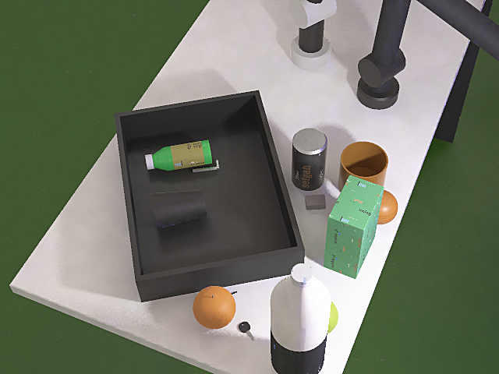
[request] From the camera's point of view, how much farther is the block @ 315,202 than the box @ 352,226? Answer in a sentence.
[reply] With the box @ 352,226 set to zero depth, the block @ 315,202 sits at 21 cm.
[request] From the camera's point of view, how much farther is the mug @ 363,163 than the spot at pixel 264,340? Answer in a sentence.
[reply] With the spot at pixel 264,340 set to zero depth, the mug @ 363,163 sits at 21 cm.
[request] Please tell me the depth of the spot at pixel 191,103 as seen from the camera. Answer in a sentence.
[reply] As far as I can tell, the spot at pixel 191,103 is 158 cm from the camera.
